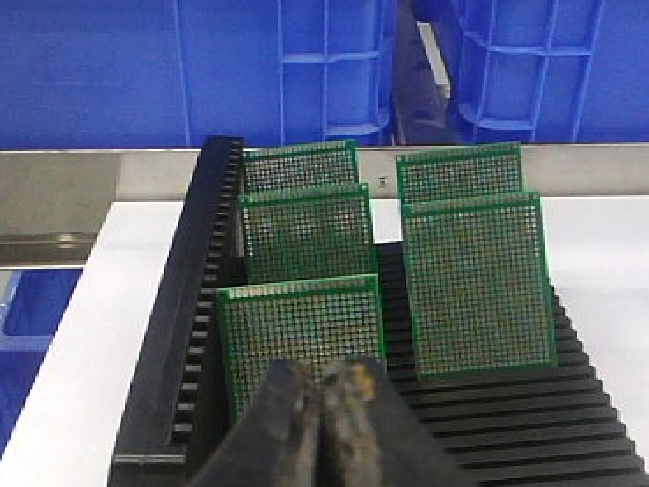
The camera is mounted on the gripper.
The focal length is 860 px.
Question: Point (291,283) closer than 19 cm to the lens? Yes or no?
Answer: No

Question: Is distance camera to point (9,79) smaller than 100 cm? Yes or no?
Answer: Yes

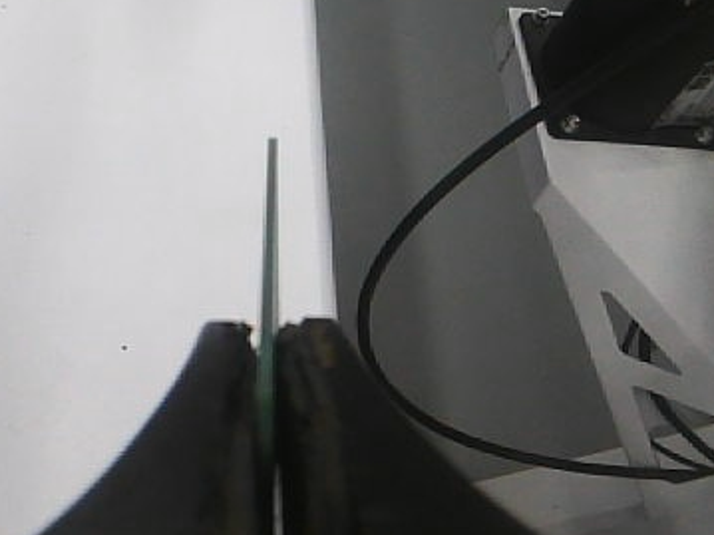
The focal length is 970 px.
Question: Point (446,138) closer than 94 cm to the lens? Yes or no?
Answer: No

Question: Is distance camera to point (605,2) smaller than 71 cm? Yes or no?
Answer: Yes

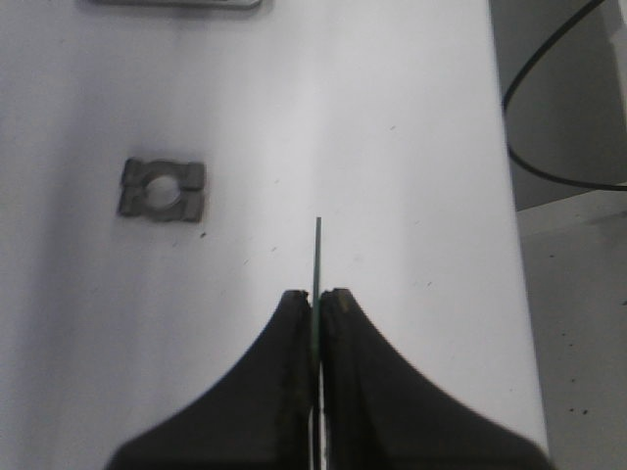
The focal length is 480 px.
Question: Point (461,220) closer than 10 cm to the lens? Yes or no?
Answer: No

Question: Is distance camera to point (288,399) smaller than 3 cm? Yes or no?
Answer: No

